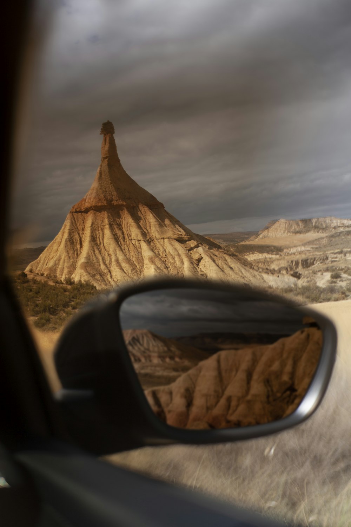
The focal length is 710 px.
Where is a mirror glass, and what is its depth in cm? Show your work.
Location: (219, 356)
Endpoints: (125, 340), (314, 370)
Size in pixels = sqrt((314 - 125)^2 + (370 - 340)^2) = 191 px
Actual size: about 15.7 cm
Depth = focal length * actual size / size in pixels = 710 * 15.7 / 191 = 58.4 cm
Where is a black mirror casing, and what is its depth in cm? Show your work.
Location: (120, 389)
Endpoints: (61, 380), (328, 378)
Size in pixels = sqrt((328 - 61)^2 + (380 - 378)^2) = 267 px
Actual size: about 22.9 cm
Depth = focal length * actual size / size in pixels = 710 * 22.9 / 267 = 60.9 cm
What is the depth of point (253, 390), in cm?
58.4
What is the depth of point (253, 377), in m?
0.581
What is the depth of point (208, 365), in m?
0.576
